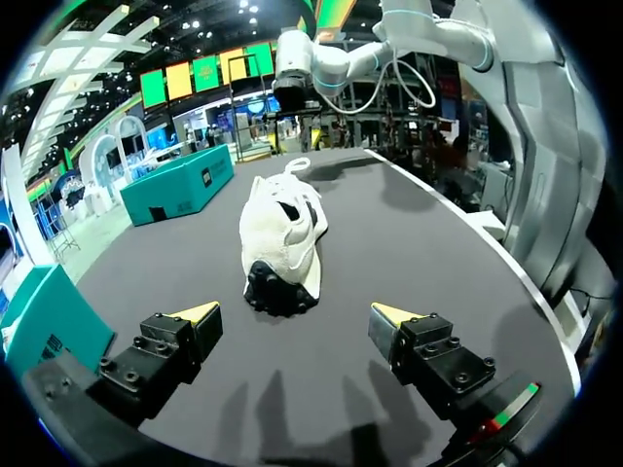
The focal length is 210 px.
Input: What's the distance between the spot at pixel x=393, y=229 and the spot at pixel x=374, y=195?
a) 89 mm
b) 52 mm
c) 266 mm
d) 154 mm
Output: d
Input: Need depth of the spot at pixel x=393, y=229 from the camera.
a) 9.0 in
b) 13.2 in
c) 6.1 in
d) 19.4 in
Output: b
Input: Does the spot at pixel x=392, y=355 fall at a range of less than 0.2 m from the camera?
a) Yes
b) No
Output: a
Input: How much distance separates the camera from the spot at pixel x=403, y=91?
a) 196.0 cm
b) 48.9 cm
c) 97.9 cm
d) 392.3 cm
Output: a
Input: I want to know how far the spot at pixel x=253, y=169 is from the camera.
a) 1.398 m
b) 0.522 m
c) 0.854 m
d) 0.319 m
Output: c
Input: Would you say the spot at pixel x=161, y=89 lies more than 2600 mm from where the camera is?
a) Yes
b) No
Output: a
